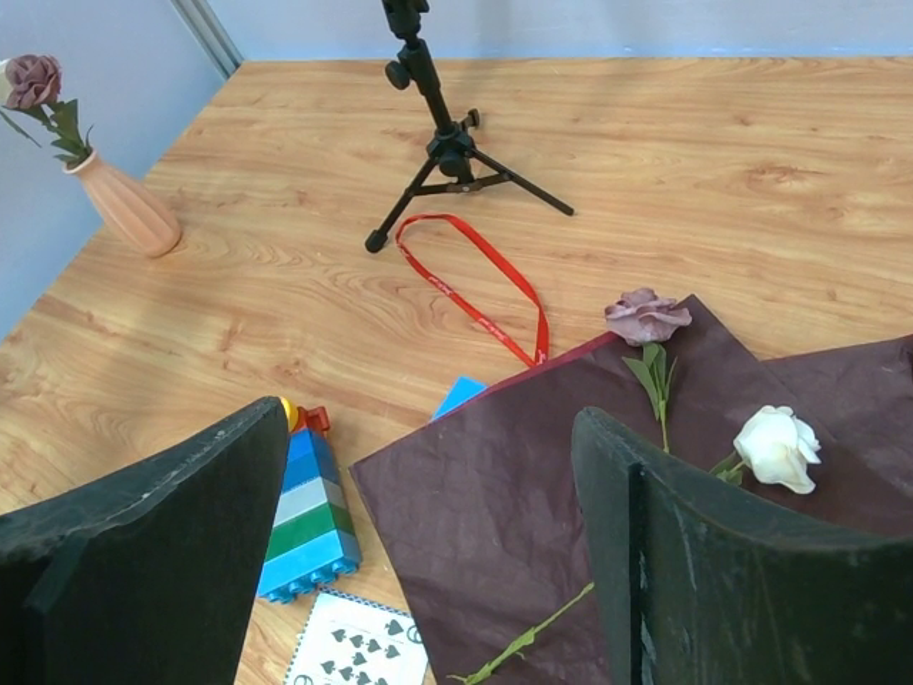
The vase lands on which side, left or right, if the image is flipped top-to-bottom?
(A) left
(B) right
(A) left

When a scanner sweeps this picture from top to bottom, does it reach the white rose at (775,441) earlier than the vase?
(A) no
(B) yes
(A) no

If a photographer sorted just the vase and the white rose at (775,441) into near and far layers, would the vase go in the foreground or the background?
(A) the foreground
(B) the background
(B) the background

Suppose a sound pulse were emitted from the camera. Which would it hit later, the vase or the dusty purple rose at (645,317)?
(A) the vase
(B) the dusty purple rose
(A) the vase

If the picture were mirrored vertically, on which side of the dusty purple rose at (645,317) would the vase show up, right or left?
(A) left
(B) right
(A) left

